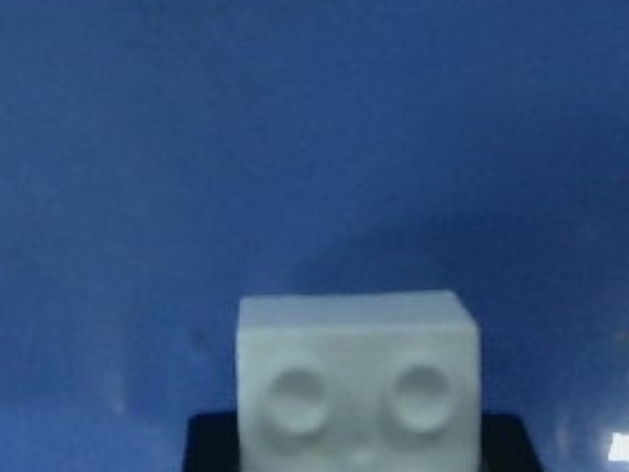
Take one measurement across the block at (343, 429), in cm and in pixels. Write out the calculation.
True size ≈ 3.2 cm
Opposite edges: (240, 429), (478, 429)
Size in pixels = 478 - 240 = 238 px
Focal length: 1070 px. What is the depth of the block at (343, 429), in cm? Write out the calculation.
Depth = focal length · true size / size in pixels = 1070 · 3.2 / 238 = 14.4 cm
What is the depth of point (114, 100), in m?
0.17
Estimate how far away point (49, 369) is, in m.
0.17
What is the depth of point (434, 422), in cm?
14.5
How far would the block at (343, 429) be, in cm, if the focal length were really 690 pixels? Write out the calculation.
Depth = focal length · true size / size in pixels = 690 · 3.2 / 238 = 9.3 cm
